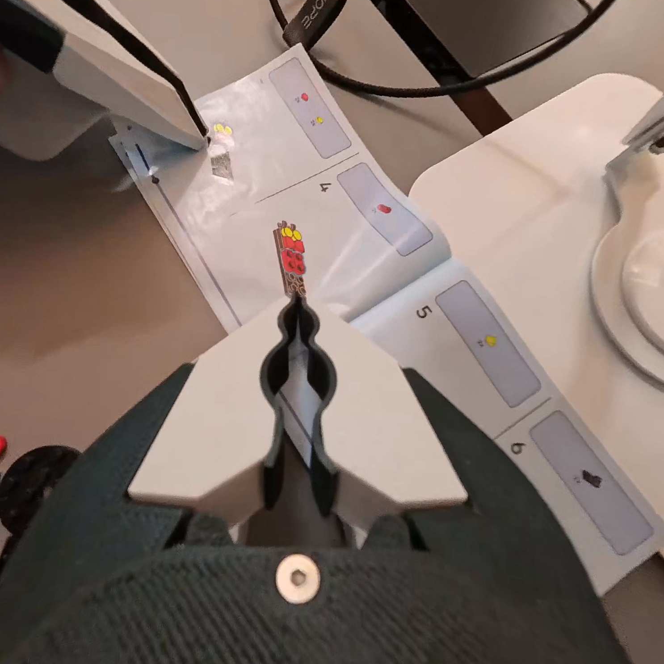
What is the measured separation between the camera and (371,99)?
18.7cm

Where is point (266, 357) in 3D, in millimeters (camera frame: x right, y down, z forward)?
(-19, 7, 97)

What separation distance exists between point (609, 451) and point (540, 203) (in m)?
0.113

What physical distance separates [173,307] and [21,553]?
10.6 cm

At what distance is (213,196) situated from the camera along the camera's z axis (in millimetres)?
160

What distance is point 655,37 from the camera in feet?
0.740

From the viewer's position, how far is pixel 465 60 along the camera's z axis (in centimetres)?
20.2

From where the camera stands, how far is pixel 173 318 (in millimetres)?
145

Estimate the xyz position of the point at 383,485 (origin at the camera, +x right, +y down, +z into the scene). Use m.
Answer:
(0.009, 0.028, 0.067)

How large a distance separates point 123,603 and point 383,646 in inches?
1.32

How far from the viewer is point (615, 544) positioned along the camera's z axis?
0.147 m

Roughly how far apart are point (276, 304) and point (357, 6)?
19.1 centimetres

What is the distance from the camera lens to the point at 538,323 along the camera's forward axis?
166 mm

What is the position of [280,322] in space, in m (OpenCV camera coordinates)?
(-0.017, -0.003, 0.113)

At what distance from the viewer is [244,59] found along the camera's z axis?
0.182 metres

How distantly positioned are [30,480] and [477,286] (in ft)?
0.627

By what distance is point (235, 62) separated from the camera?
0.181 metres
